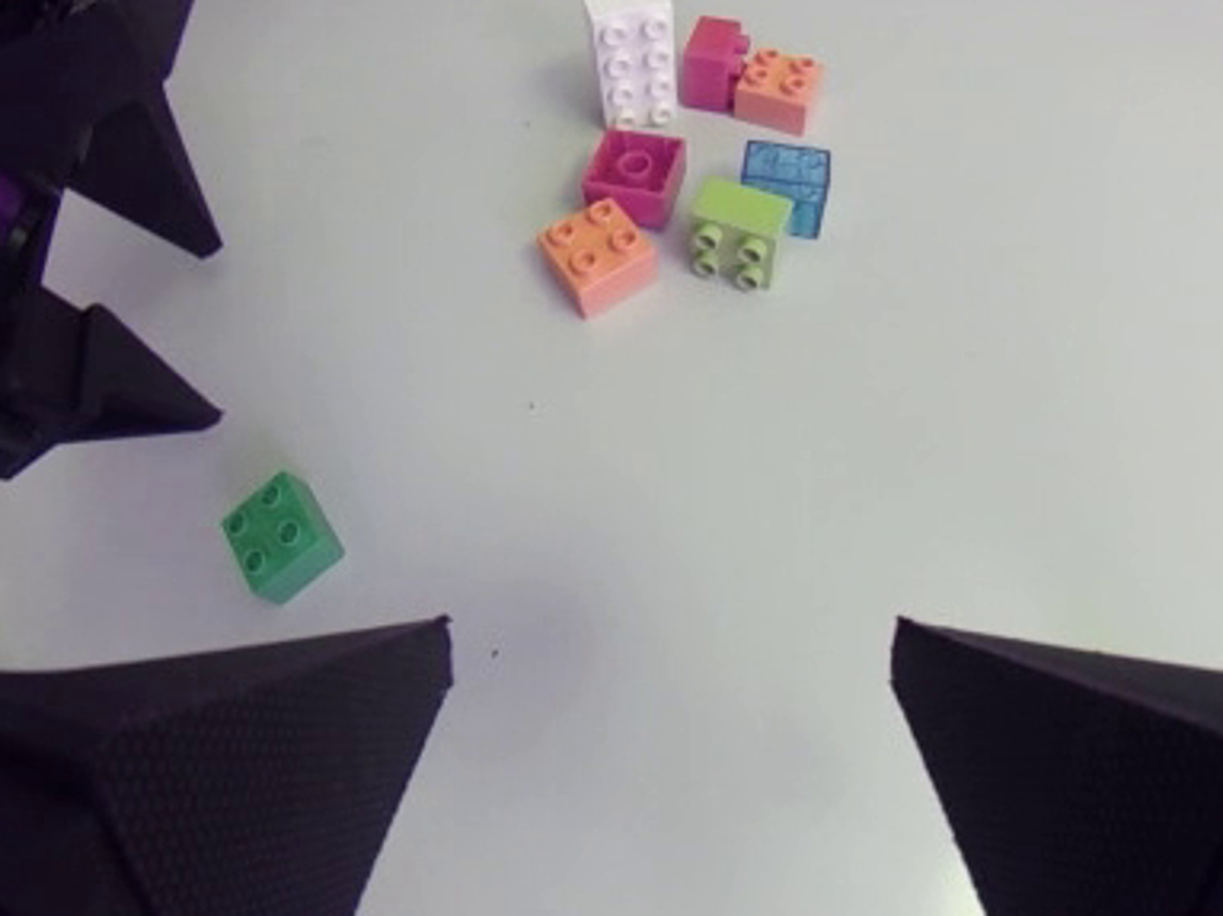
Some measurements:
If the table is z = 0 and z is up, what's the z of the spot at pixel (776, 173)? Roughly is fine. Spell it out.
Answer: three centimetres
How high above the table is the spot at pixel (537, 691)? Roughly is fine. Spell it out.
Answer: zero centimetres
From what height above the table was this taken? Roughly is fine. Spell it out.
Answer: twenty-two centimetres
